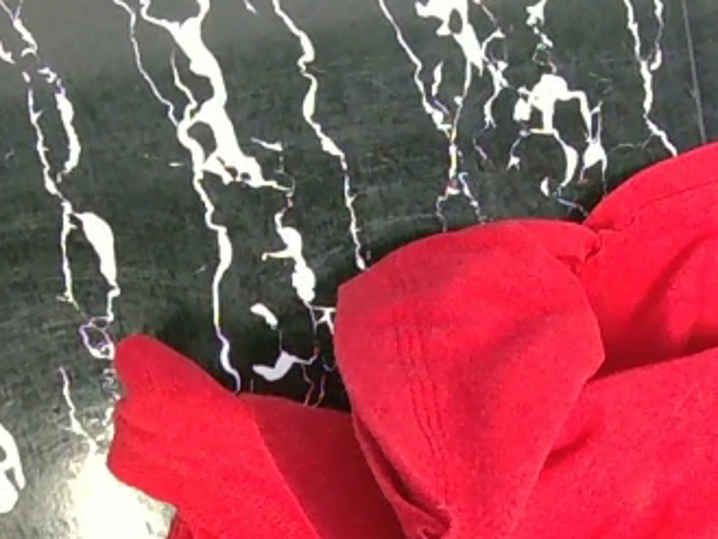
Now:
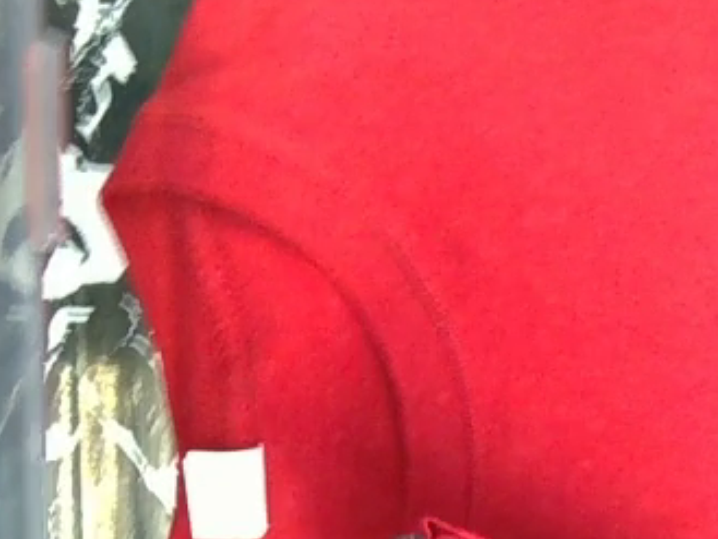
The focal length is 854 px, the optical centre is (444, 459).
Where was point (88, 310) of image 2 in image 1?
out of view
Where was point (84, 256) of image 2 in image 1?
out of view
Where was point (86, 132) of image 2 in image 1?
out of view
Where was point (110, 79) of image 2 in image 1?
out of view
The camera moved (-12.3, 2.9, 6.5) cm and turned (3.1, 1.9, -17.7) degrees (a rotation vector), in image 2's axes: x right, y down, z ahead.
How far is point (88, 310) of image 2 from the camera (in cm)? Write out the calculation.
Same point in image 1: out of view, so can't triangulate
Depth ≈ 23.8 cm
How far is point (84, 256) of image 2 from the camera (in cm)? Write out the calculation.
Same point in image 1: out of view, so can't triangulate
Depth ≈ 23.6 cm
